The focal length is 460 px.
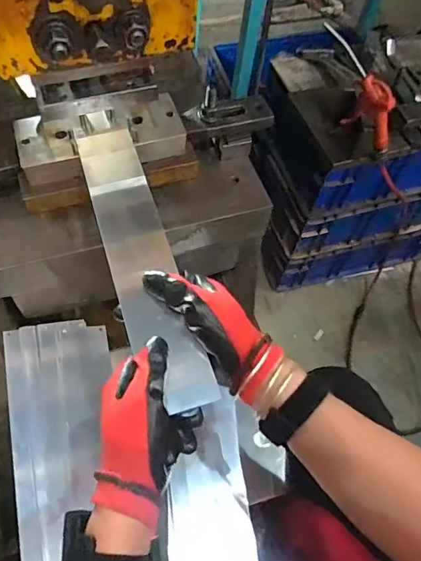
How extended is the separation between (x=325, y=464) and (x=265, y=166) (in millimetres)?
874

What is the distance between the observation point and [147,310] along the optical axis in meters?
0.423

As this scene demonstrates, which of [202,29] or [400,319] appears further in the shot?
[202,29]

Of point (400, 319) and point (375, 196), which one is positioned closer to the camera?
point (375, 196)

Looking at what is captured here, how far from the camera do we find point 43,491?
20.14 inches

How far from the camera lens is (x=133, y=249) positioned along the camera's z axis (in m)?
0.449

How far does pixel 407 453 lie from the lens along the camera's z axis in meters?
0.358

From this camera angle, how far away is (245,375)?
0.386m

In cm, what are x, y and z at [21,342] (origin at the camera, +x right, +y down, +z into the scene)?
(-24.5, 8.0, 59.0)

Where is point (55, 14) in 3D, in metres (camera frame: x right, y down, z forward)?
(-0.114, -0.195, 0.328)

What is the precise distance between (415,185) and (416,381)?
0.480 m

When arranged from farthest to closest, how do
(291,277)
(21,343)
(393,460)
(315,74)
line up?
(291,277), (315,74), (21,343), (393,460)

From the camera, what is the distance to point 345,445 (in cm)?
36.4

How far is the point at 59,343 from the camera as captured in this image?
1.954 feet

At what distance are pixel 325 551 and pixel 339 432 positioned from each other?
155 mm

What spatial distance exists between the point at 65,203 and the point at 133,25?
0.808 feet

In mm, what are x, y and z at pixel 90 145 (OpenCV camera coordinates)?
(-133, -149, 501)

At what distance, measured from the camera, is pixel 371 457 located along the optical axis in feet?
1.171

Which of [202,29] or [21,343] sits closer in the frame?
[21,343]

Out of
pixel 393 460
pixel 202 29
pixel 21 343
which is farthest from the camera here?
pixel 202 29

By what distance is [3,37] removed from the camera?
328mm

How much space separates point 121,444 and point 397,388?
1007 millimetres

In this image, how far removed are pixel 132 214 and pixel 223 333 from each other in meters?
0.164
